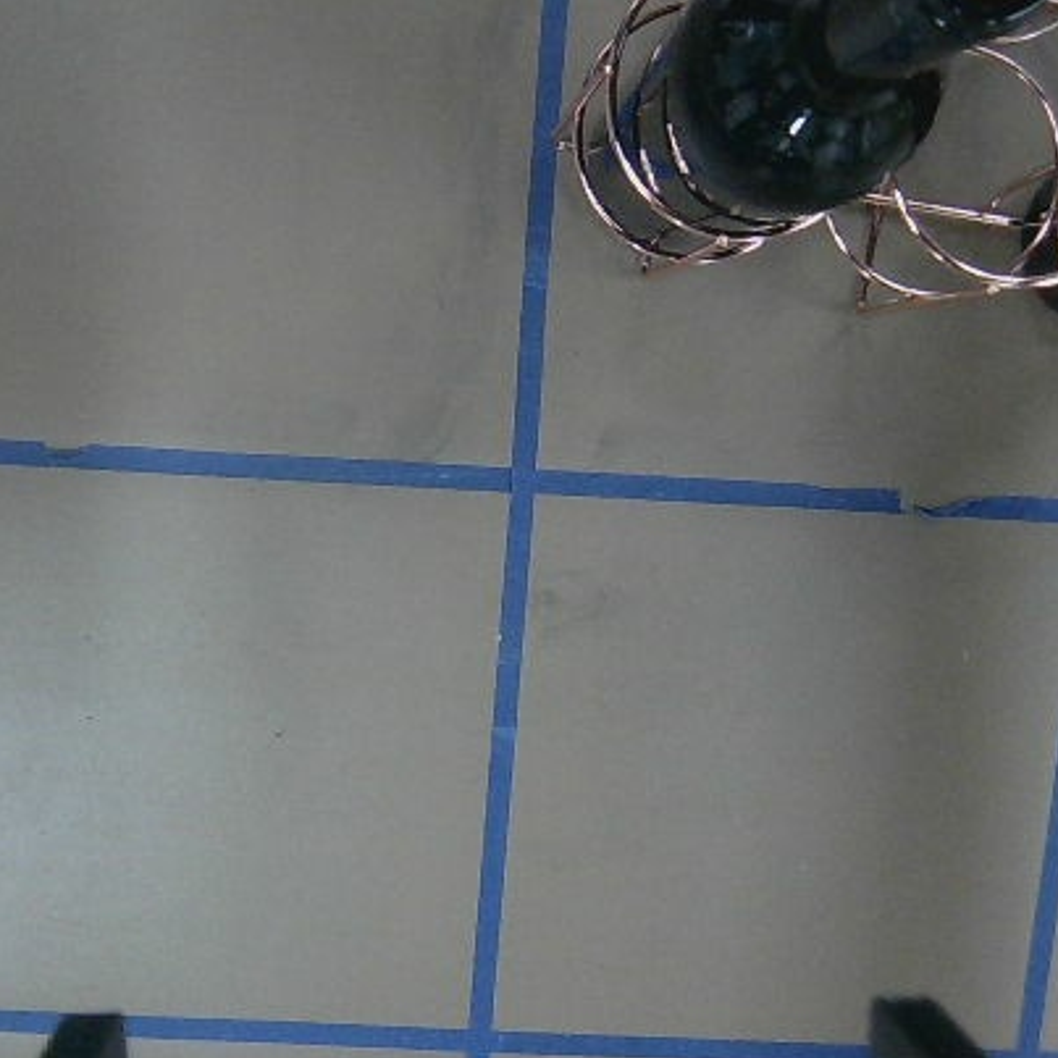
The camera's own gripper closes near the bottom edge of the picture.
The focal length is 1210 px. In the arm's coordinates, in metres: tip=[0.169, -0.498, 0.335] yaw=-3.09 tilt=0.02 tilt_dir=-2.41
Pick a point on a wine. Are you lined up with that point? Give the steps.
Wine: pixel (794, 82)
Going straight down, the gripper lands at: (417, 662)
Gap right in the image ≈ 0.089 m
Gap up in the image ≈ 0.169 m
Image right, in the arm's axes = (cos(yaw), sin(yaw)) = (cos(-3.09), sin(-3.09)) = (-0.999, -0.052)
Image up, in the arm's axes = (-sin(yaw), cos(yaw)) = (0.052, -0.999)
Move = gap right × image right + gap up × image up = 0.089 × (-0.999, -0.052) + 0.169 × (0.052, -0.999) = (-0.080, -0.173) m
Target = tip + move = (0.169, -0.498) + (-0.080, -0.173) = (0.089, -0.671) m
Distance to move = √((-0.080)² + (-0.173)²) = 0.191 m
Lined up (within 0.02 m)? 0.191 ≥ 0.02, so no
